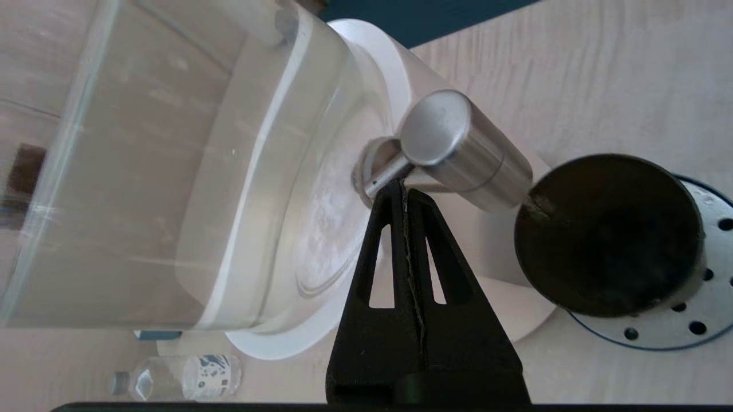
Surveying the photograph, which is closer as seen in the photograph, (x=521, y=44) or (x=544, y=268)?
(x=544, y=268)

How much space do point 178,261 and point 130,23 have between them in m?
0.088

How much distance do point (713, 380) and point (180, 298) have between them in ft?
1.095

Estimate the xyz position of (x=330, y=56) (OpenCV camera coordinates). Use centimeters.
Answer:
(-1.7, -7.2, 17.4)

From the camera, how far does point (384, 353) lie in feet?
0.248

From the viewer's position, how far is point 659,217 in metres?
0.165

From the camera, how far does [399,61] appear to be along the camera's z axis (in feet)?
0.589

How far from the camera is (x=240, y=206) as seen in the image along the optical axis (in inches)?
6.32

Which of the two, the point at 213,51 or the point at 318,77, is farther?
the point at 318,77

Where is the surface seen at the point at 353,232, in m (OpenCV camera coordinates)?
(-0.006, 0.010, 0.172)

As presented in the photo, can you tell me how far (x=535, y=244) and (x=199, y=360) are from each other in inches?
24.36

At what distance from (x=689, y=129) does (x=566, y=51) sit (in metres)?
0.137

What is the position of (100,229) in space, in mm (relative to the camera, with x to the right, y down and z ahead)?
(-95, 6, 132)

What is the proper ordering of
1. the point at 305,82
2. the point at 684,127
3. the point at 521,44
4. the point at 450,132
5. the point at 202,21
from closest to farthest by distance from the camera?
the point at 450,132 → the point at 202,21 → the point at 305,82 → the point at 684,127 → the point at 521,44

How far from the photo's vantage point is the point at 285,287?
0.180 m

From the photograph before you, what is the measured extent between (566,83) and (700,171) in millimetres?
140

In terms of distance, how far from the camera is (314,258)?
17.6 cm

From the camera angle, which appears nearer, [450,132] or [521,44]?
[450,132]

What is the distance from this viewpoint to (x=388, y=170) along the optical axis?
126mm

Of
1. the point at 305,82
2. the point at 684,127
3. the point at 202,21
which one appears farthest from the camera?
the point at 684,127

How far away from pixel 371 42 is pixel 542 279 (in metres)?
0.153

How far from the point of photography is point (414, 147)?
11.0 cm

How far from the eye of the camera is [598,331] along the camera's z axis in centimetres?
25.8
